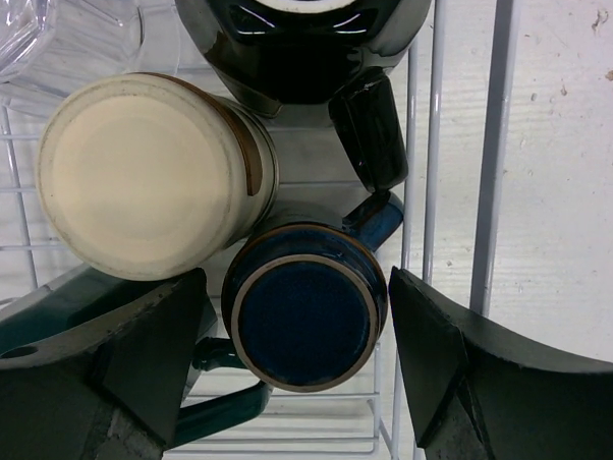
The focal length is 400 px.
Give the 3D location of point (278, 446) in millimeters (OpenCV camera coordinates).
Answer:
(-19, 146, 265)

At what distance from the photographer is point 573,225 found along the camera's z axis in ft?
0.710

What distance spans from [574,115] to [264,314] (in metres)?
0.191

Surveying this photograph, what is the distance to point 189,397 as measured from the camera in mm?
258

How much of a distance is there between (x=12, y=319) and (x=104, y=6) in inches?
4.36

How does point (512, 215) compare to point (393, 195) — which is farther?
point (512, 215)

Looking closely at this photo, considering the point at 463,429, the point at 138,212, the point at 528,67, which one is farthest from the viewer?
the point at 528,67

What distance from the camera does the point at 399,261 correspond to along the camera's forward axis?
22.8cm

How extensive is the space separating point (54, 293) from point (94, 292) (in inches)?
0.52

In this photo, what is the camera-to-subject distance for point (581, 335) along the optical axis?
0.232m

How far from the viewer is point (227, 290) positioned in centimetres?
14.0

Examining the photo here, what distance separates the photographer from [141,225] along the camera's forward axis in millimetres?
124

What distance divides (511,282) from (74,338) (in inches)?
8.67

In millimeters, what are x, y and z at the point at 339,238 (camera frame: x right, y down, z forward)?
(12, 3, 139)

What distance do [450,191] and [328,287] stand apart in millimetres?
118

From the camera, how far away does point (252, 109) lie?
0.568 feet

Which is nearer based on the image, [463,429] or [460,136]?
[463,429]

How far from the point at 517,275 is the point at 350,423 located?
0.141 metres

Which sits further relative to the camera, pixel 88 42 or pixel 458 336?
pixel 88 42

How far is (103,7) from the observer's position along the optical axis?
140 mm

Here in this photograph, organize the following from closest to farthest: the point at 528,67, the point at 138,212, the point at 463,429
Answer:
1. the point at 463,429
2. the point at 138,212
3. the point at 528,67

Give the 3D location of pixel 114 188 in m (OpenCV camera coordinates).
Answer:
(-0.058, -0.013, 0.122)

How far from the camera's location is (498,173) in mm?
211
